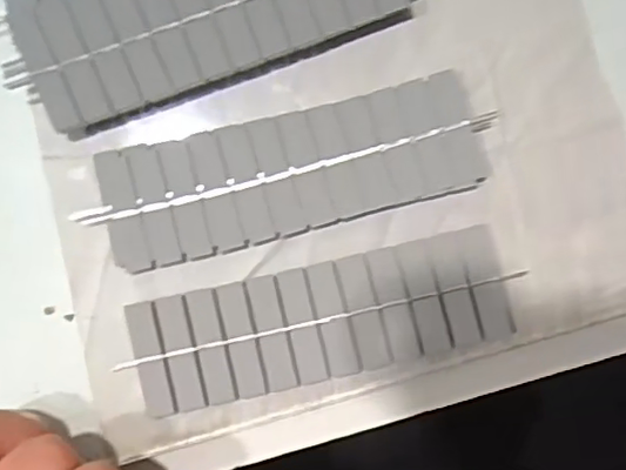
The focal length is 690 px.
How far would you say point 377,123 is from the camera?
237 millimetres

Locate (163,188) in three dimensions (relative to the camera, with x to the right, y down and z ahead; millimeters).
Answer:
(-51, -16, 236)

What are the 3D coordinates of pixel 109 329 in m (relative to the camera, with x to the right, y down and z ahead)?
(-0.070, 0.033, 0.237)

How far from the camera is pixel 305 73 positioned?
0.788 ft

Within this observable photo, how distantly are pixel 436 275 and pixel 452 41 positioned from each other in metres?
0.08

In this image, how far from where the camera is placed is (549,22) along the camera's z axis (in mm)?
243

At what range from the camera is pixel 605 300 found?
0.24 metres

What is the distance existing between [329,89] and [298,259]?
6.0cm

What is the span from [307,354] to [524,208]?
0.299ft

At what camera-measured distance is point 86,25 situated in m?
0.22

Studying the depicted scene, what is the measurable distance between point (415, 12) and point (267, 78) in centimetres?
5.7

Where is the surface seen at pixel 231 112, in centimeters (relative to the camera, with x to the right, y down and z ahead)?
(-2.8, -4.2, 23.8)

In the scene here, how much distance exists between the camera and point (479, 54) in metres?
0.24

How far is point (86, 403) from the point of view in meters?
0.24

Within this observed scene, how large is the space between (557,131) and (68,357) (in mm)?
188

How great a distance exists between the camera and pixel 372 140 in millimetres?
236

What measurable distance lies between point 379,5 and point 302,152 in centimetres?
5.6

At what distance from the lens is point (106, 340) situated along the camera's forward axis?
0.779ft
